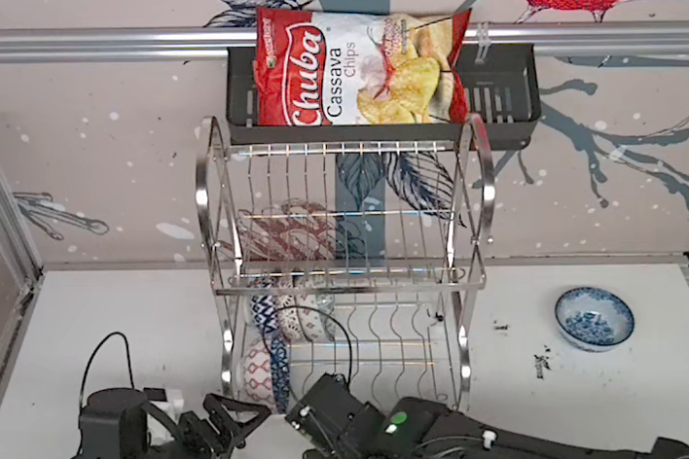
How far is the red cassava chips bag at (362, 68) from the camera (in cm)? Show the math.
Edge pixels: (362, 8), (362, 128)
Real size ≈ 14.6 cm
Apparent size = 128 − 8 = 120 px
Focal length ≈ 710 px
Depth = focal length × real size / apparent size = 710 × 14.6 / 120 = 86.4 cm
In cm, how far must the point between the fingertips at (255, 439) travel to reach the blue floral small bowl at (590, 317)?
60.8
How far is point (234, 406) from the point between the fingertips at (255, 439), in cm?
7.1
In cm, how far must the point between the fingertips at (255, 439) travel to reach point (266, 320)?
21.6
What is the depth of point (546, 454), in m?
0.557
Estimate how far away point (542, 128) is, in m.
1.106
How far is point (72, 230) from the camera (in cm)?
124.5
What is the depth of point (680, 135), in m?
1.111
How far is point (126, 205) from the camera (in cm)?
118.7
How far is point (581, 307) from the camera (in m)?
1.144
